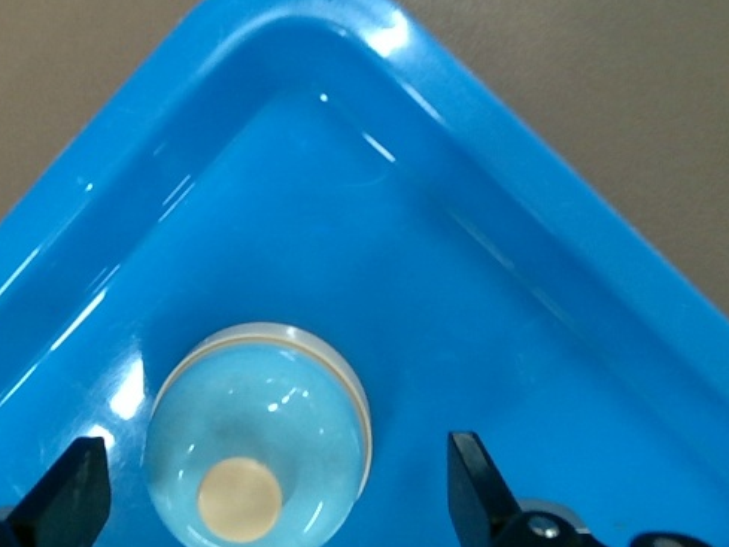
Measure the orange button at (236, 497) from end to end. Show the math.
Actual size ≈ 1.9 cm
Edges: (202, 480), (276, 518)
Size in pixels = sqrt((276 - 202)^2 + (518 - 480)^2) = 83 px
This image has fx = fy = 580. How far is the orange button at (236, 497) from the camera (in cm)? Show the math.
Distance = focal length * actual size / size in pixels = 580 * 1.9 / 83 = 13.3 cm
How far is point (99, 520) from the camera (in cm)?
14.3
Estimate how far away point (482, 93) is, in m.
0.140
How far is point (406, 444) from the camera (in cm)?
17.4
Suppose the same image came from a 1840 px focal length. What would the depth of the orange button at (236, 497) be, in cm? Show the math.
Distance = focal length * actual size / size in pixels = 1840 * 1.9 / 83 = 42.1 cm
